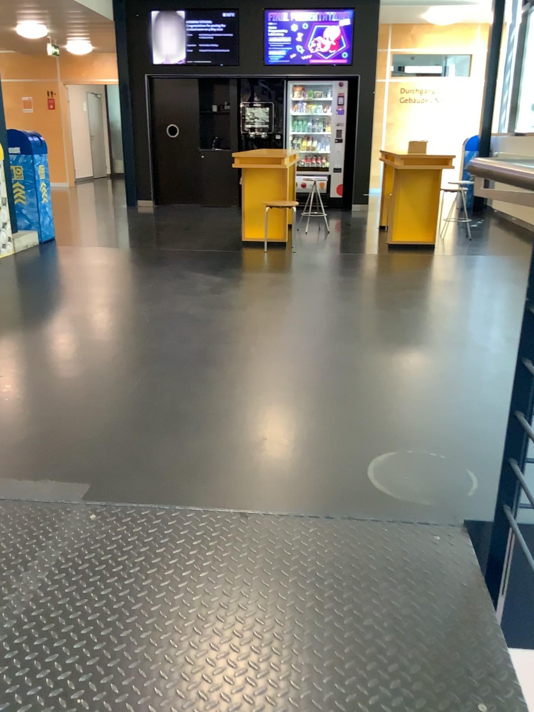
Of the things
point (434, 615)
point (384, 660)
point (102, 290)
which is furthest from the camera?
point (102, 290)

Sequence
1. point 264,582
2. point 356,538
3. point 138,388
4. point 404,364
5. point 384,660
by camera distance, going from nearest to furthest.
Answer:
1. point 384,660
2. point 264,582
3. point 356,538
4. point 138,388
5. point 404,364

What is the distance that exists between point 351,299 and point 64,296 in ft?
6.39

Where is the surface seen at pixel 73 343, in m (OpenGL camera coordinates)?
(-1.02, 0.06, -3.36)

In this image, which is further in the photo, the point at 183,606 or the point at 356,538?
the point at 356,538

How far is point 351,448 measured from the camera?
7.44ft

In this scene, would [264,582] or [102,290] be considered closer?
[264,582]

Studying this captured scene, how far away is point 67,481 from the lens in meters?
2.03

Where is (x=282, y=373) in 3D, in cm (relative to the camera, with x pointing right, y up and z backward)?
(7, -8, -296)

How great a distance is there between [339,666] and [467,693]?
0.26 metres

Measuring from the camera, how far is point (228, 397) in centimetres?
269

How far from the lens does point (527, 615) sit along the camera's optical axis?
192 cm

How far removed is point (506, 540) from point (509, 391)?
0.40 meters

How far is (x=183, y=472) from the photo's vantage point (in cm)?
209

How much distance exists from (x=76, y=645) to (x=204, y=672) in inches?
11.5

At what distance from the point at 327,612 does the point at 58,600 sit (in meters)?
0.63

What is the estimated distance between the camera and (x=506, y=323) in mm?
3678

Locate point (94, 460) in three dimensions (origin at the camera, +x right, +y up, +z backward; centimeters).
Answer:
(-59, -35, -216)

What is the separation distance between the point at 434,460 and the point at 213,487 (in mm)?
765

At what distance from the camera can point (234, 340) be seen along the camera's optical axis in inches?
135

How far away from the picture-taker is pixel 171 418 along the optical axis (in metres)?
2.48

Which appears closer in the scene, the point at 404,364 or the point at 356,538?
the point at 356,538

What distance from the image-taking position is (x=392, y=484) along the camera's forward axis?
2.04 meters
